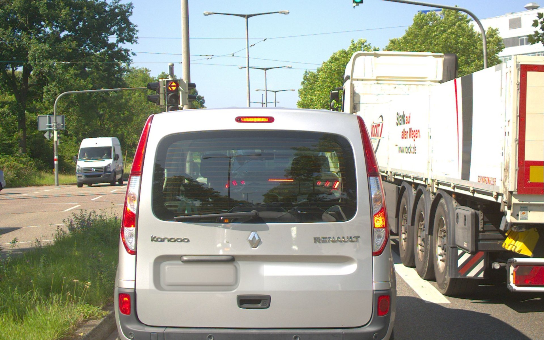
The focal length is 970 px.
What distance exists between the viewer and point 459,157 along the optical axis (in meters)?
9.45

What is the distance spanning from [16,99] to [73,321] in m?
69.3

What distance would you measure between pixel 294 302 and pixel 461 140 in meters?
4.18

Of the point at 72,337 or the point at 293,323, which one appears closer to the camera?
the point at 293,323

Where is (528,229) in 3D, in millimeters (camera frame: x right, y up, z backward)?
(1898, -458, -7123)

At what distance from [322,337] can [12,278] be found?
521 centimetres

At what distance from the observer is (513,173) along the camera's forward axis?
23.9ft

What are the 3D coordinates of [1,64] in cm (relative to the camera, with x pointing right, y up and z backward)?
(-2008, 760, -7254)

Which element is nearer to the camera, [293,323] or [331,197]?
[293,323]

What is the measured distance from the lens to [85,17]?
78527 millimetres

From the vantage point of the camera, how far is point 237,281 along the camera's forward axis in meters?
5.76

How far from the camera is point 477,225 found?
8.75 metres

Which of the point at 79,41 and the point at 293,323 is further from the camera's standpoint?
the point at 79,41

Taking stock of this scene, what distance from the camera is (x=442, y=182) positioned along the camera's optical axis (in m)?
10.2

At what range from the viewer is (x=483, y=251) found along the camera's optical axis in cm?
872

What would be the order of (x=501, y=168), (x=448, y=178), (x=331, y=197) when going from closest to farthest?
(x=331, y=197) < (x=501, y=168) < (x=448, y=178)

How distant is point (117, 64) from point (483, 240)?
226 ft

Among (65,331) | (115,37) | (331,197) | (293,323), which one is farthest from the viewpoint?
(115,37)

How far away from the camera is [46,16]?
71.3 metres

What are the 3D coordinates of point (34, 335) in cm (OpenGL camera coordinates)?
(-164, -117, -676)

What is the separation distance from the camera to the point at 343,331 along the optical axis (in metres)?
5.72

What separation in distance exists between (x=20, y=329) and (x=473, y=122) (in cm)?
440

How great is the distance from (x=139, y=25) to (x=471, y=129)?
68411mm
